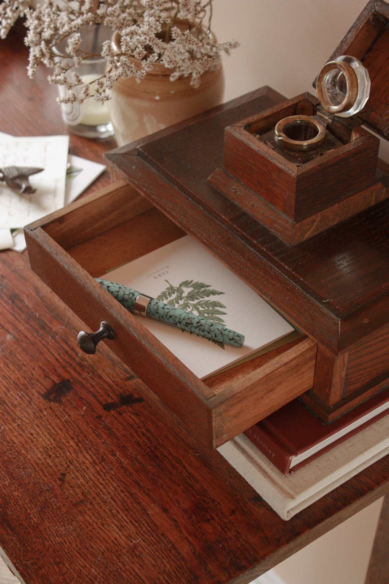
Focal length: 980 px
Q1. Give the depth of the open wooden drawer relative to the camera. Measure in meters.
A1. 0.715 m.

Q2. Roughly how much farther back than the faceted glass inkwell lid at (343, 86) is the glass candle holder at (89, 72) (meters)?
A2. 0.262 m.

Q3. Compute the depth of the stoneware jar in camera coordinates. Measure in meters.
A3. 0.906 m.

